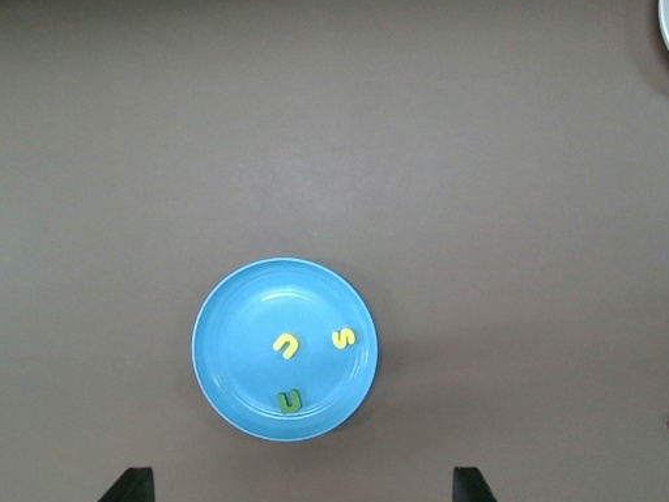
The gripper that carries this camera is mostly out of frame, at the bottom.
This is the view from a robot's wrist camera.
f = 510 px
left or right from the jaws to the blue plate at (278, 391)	Left.
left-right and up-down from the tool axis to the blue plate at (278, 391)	0.054 m to the left and 0.087 m down.
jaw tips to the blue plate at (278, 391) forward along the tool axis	0.385 m.
